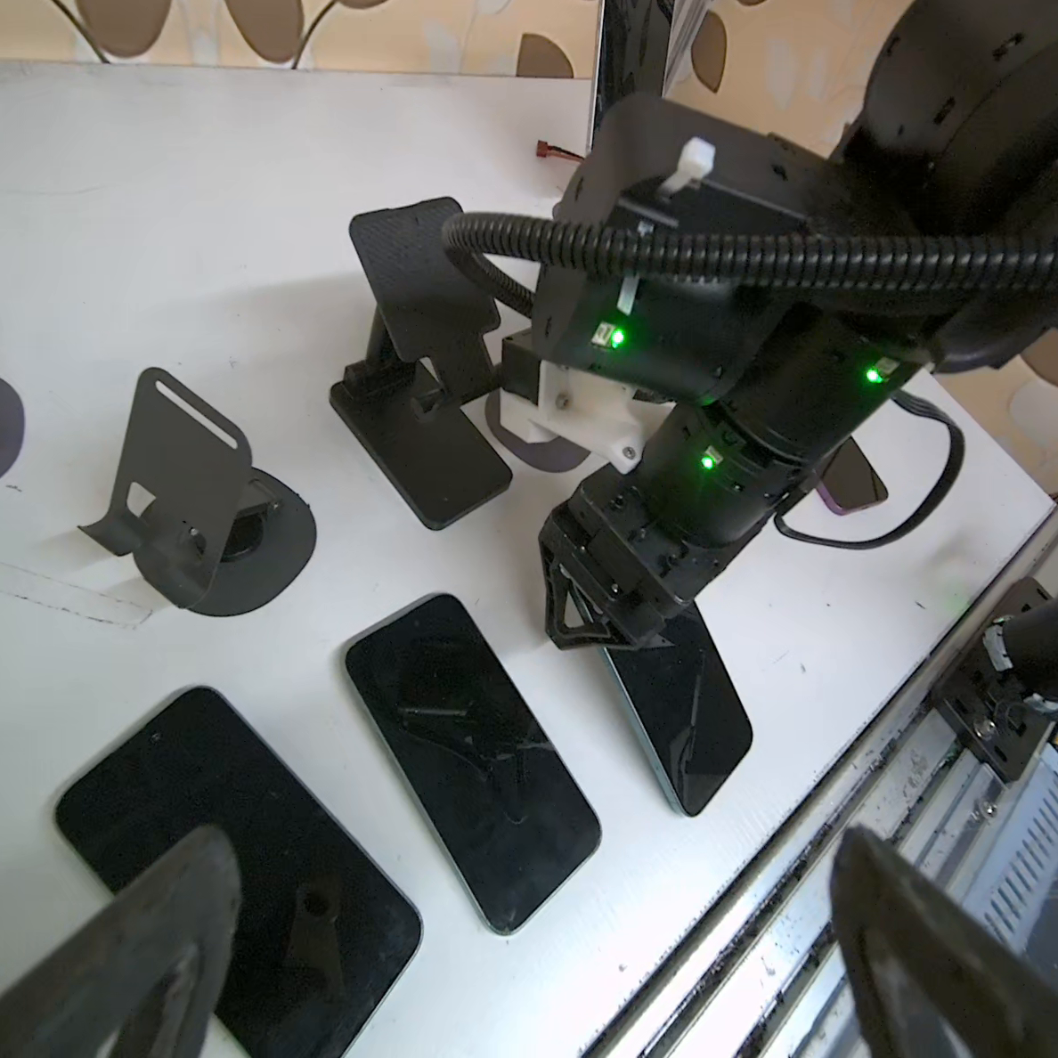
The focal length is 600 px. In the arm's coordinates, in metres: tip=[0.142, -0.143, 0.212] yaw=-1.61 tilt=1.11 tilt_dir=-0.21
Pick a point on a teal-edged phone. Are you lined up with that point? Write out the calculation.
Teal-edged phone: at (687, 712)
Spot straight below the gripper: (375, 935)
Error right in the image ~ 0.152 m
Error up in the image ~ 0.098 m
Image right, in the arm's axes = (cos(yaw), sin(yaw)) = (cos(-1.61), sin(-1.61)) = (-0.039, -0.999)
Image up, in the arm's axes = (-sin(yaw), cos(yaw)) = (0.999, -0.039)
Move = error right * image right + error up * image up = 0.152 * (-0.039, -0.999) + 0.098 * (0.999, -0.039) = (0.092, -0.156) m
Target = tip + move = (0.142, -0.143) + (0.092, -0.156) = (0.234, -0.299) m
Distance to move = sqrt(0.092**2 + (-0.156)**2) = 0.181 m
Lined up (within 0.02 m)? 0.181 >= 0.02, so no
